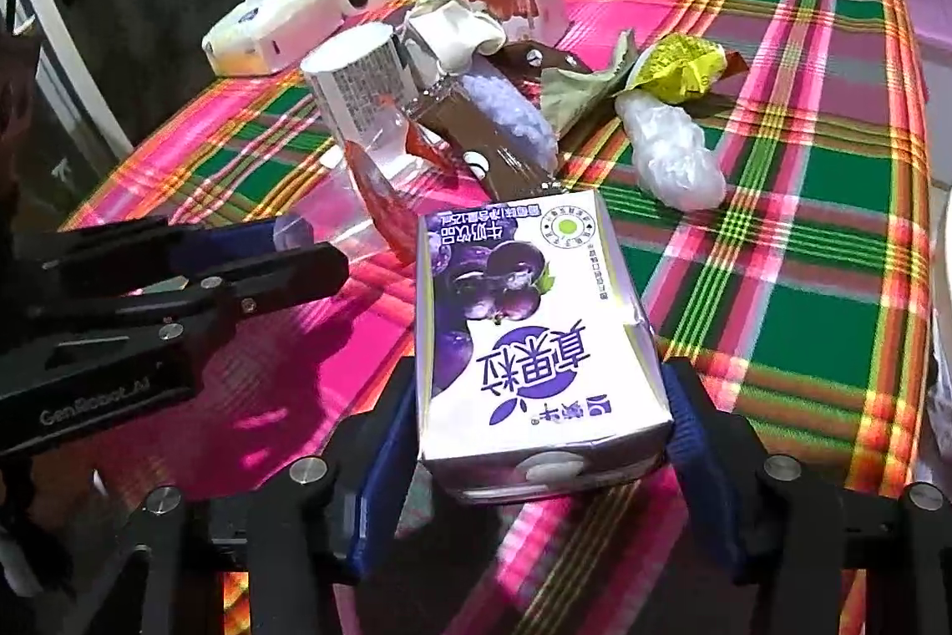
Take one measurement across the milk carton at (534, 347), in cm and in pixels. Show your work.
Physical size ≈ 5.0 cm
Edges: (416, 366), (650, 330)
Size in the image = √((650 − 416)² + (366 − 330)²) = 237 px
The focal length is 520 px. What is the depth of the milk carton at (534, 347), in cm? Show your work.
Distance = focal length × physical size ÷ size in the image = 520 × 5.0 ÷ 237 = 11.0 cm
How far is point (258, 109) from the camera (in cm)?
34.5
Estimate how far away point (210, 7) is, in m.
2.477
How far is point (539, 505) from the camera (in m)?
0.120
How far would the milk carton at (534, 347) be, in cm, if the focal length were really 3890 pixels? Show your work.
Distance = focal length × physical size ÷ size in the image = 3890 × 5.0 ÷ 237 = 82.1 cm
